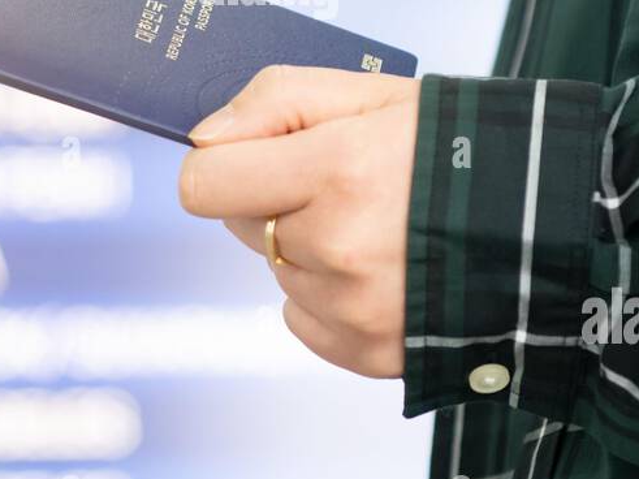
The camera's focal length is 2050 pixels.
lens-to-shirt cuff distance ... 56.9 cm
